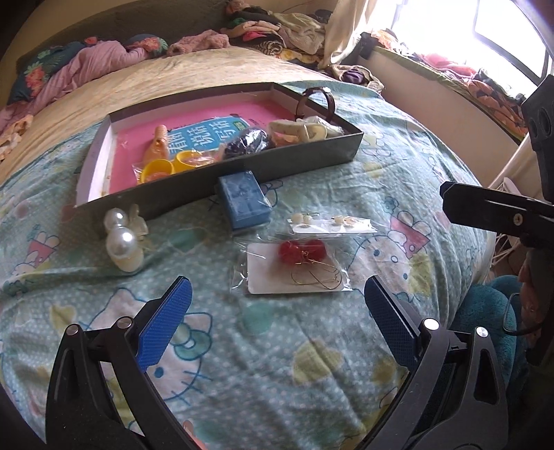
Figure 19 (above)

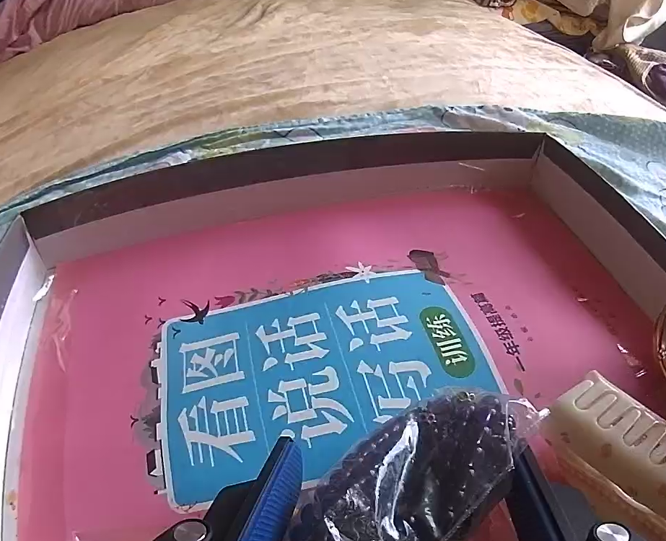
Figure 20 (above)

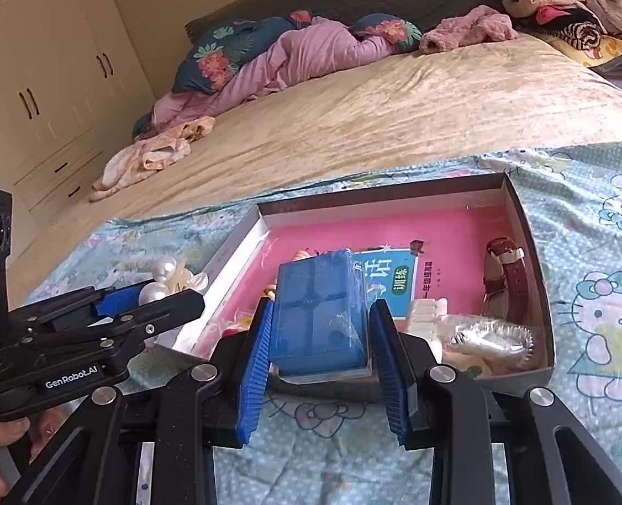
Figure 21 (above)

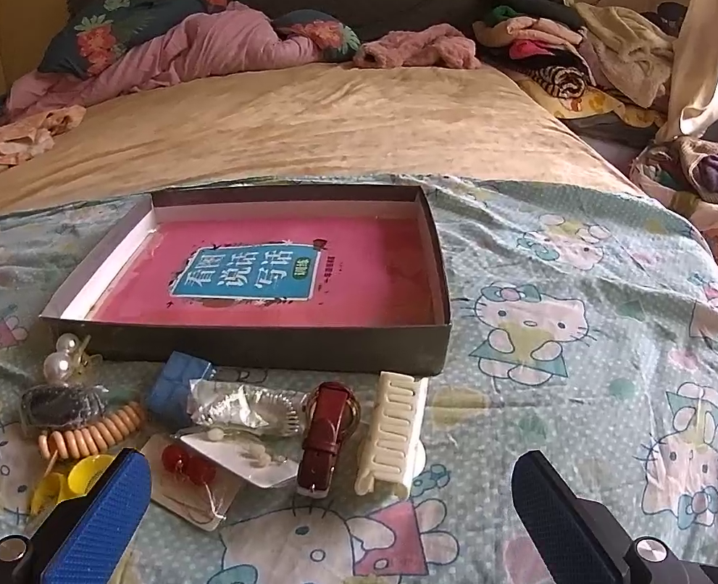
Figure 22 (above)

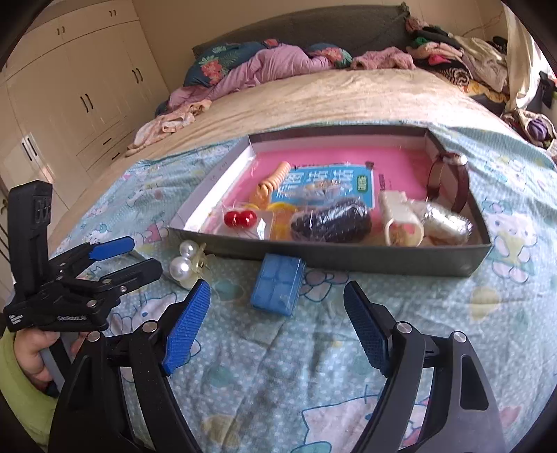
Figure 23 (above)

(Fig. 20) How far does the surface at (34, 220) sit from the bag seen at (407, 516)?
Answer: 22.3cm
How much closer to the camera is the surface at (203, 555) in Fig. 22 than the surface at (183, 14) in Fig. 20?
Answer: 60.5cm
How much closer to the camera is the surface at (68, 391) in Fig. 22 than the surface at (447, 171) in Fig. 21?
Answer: 15.9cm
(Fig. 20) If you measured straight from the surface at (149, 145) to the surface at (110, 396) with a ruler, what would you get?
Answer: 21.9cm
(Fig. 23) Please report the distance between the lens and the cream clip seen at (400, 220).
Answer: 12.4cm
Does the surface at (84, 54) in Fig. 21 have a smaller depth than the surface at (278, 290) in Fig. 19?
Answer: Nope
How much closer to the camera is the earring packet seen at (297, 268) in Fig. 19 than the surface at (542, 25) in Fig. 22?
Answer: 120.6cm
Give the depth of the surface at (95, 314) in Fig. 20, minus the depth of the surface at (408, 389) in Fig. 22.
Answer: -5.8cm
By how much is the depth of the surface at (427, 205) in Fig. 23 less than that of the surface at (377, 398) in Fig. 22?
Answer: 10.7cm
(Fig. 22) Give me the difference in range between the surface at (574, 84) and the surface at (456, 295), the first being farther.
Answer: 101.8cm
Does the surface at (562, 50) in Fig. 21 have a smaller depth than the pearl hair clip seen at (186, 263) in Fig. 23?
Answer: Nope
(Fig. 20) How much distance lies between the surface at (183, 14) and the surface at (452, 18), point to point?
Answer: 54.0cm
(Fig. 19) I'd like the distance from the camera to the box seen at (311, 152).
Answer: 20.0cm
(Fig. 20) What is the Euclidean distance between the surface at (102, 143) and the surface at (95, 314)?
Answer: 21.0cm
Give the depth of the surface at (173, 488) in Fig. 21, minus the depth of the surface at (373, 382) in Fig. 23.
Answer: -6.0cm
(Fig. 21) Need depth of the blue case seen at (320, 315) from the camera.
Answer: 10.9cm
